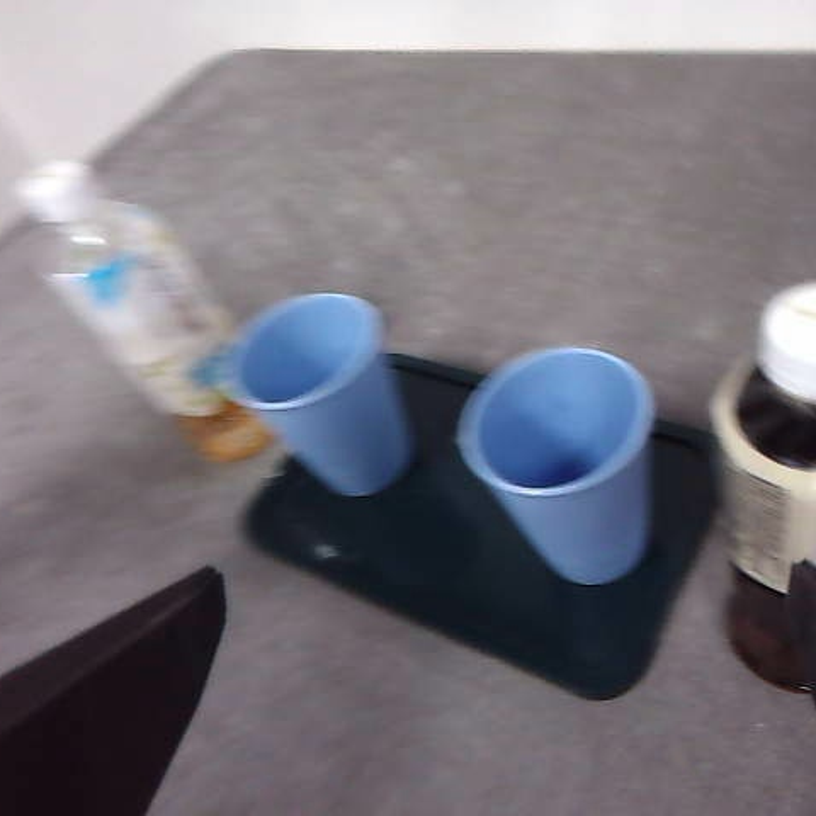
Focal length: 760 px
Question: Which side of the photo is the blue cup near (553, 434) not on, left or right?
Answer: Left

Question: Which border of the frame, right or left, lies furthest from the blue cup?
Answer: Left

